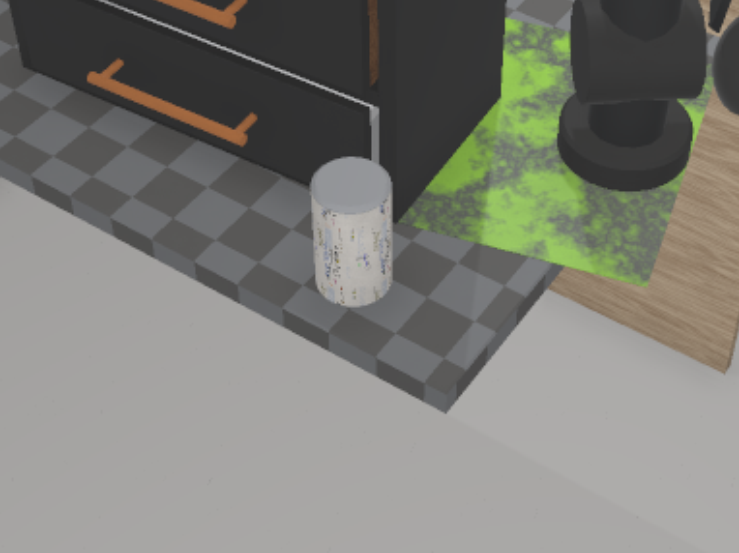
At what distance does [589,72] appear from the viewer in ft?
4.309

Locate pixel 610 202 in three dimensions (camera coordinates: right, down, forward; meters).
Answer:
(0.222, -0.068, 1.397)

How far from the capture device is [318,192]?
1239 millimetres

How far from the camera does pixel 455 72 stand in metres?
1.366

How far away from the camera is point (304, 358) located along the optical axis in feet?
7.461

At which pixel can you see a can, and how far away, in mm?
(353, 231), 1242 mm

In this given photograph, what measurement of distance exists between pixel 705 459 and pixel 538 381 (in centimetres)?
26.4

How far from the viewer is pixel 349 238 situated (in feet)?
4.098

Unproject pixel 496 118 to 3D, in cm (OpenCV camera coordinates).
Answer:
(12.3, -15.3, 147.6)

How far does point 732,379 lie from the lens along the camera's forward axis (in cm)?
223.2

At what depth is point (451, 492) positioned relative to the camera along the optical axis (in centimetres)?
211.2

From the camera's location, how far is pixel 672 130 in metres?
1.410
